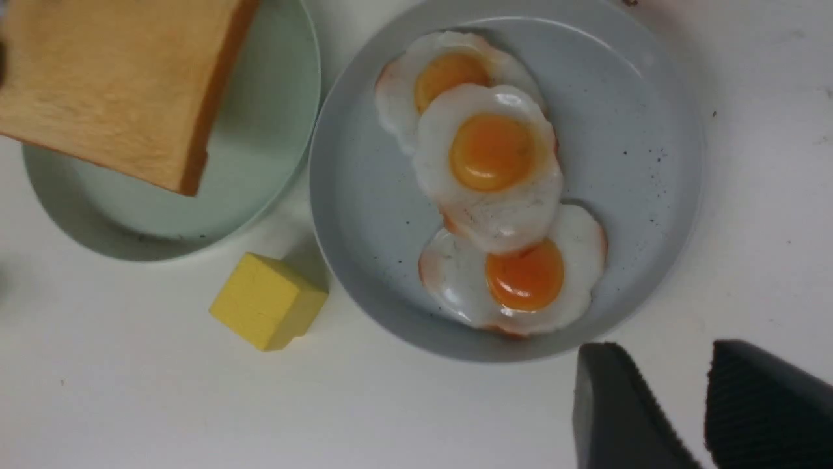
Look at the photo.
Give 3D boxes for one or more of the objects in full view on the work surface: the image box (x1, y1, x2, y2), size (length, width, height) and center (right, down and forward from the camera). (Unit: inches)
yellow cube: [210, 253, 328, 351], [1.5, 1.5, 1.4], [-2.7, 1.3, 11.7] in

